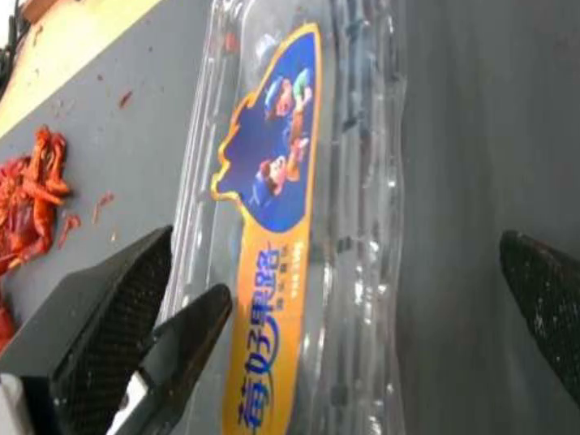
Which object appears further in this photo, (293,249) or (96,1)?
(96,1)

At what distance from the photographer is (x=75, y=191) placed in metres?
0.34

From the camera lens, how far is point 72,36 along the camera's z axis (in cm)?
50.7

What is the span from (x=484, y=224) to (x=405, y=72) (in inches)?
2.62

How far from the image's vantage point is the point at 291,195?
0.495 ft

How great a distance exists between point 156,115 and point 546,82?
0.26 m

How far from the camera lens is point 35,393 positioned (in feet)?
0.23

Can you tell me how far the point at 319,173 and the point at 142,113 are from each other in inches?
8.49

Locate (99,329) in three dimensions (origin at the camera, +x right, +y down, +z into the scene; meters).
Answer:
(-0.039, 0.017, 0.081)

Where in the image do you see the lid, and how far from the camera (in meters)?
[292,196], 0.150 meters

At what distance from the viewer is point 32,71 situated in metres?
0.56

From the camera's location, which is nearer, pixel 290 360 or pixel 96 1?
pixel 290 360

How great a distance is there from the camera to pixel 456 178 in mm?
145

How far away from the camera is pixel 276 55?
0.19m

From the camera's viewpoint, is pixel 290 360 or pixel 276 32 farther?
pixel 276 32

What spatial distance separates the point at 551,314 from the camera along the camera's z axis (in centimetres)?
9.4

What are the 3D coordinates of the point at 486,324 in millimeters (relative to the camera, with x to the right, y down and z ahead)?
(63, 26, 124)

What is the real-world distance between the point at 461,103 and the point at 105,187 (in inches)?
10.42
